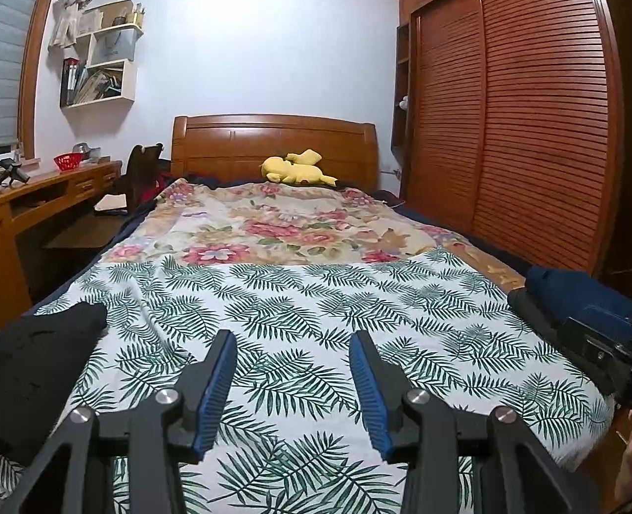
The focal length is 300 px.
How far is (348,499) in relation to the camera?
25.2 cm

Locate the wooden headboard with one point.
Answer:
[273,139]

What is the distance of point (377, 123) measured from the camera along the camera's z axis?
2.167 meters

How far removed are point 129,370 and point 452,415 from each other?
18.62 inches

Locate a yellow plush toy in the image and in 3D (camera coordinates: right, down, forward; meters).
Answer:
(298, 168), at (-0.109, -0.563, 1.888)

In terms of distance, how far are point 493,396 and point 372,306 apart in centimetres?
34.8

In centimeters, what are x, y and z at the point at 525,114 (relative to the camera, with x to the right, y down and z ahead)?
(82.8, -55.0, 88.0)

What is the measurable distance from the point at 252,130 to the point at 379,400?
2.110 m

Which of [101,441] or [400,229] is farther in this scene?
[400,229]

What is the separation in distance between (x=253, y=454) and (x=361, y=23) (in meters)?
2.612

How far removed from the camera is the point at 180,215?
1301 mm

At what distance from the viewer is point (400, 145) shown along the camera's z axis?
6.937ft

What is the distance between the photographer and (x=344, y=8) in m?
1.779

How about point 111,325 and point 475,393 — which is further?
point 111,325

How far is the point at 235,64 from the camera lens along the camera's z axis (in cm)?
179.9

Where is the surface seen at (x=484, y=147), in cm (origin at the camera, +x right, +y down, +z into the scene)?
(76.8, -49.0, 115.4)

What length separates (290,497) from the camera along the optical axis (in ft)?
0.815

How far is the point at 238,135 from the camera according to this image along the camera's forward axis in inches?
75.39

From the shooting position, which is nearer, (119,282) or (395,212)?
(119,282)

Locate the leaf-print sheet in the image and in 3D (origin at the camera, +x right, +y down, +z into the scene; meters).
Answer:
[298, 317], at (-0.036, 0.126, 0.626)

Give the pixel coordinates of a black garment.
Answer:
(16, 366)

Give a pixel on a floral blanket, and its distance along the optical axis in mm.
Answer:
[278, 223], 1311 mm
